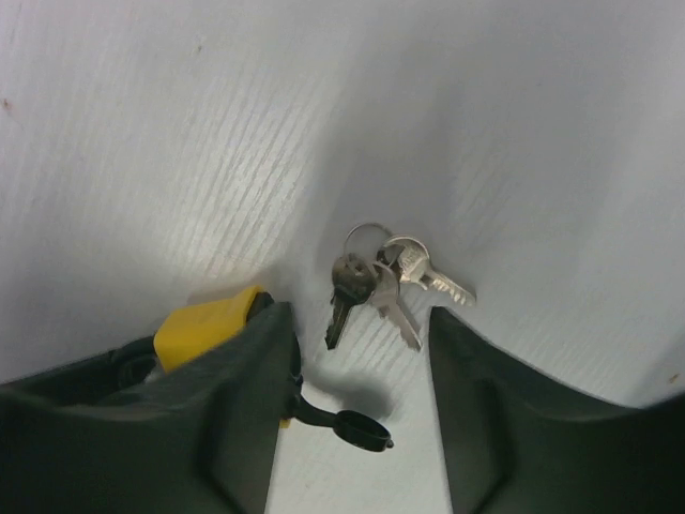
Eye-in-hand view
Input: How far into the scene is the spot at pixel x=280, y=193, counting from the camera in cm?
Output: 16.4 cm.
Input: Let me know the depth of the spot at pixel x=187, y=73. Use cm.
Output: 15.3 cm.
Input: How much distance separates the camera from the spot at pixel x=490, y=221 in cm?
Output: 16.2 cm.
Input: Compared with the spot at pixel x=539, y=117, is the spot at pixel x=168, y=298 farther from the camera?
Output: Yes.
